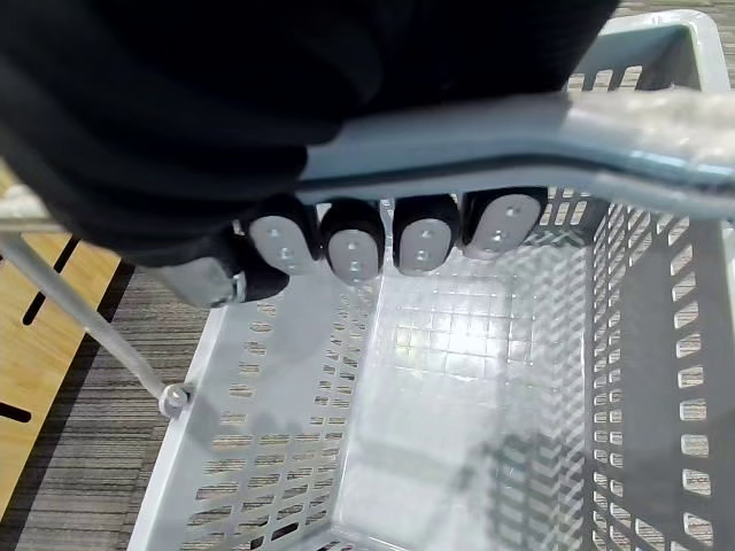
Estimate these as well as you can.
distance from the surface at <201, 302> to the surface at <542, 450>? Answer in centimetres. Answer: 31.7 cm
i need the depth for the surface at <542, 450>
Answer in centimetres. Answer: 29.8 cm
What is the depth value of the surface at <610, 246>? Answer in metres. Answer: 0.269 m
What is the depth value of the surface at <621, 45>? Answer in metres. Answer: 0.170 m
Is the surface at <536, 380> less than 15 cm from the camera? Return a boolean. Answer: false
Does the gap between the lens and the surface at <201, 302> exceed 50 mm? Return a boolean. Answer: true
